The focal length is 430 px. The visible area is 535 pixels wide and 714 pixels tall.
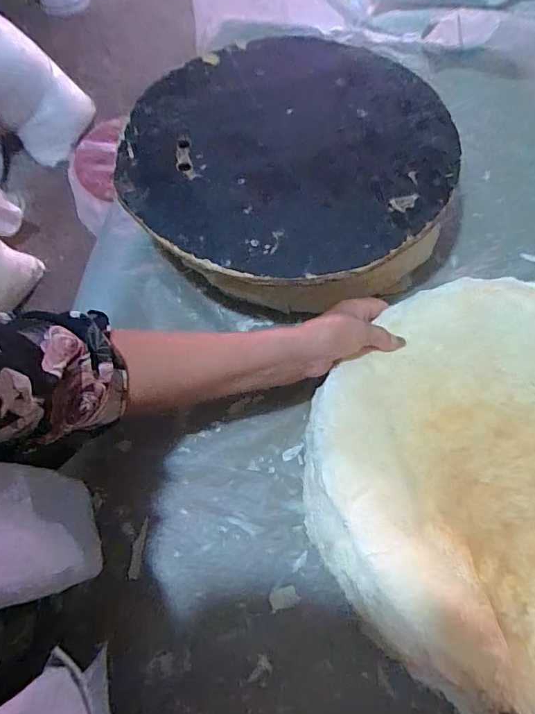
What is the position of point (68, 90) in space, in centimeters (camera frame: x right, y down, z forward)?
(-79.0, -106.2, 167.0)

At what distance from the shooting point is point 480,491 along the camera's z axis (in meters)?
0.403

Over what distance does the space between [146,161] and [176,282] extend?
150 mm

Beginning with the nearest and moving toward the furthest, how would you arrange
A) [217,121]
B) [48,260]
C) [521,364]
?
1. [521,364]
2. [217,121]
3. [48,260]

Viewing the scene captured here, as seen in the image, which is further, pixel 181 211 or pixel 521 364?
pixel 181 211

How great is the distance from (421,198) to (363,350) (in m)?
0.188

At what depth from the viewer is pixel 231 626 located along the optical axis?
16.52 inches

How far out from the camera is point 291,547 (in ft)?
1.443

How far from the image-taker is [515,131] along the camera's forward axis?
25.87 inches

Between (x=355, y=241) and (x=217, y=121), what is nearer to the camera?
(x=355, y=241)

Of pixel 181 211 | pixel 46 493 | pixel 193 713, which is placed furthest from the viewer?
pixel 181 211

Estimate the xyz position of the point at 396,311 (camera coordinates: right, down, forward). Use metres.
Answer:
(0.141, -0.050, 0.465)

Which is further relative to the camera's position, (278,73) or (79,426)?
(278,73)

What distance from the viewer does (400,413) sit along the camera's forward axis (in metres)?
0.428

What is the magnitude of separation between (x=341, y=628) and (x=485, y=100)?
2.552 ft

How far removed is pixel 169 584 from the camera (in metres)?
0.434

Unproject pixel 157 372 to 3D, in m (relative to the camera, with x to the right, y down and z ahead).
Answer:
(-0.097, 0.013, 0.391)

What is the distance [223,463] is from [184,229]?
252mm

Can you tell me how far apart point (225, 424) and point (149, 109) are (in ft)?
1.381

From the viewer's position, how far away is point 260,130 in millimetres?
521

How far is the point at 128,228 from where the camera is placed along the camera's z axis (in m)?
0.574

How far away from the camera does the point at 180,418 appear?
1.598ft

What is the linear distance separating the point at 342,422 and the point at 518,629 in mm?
201
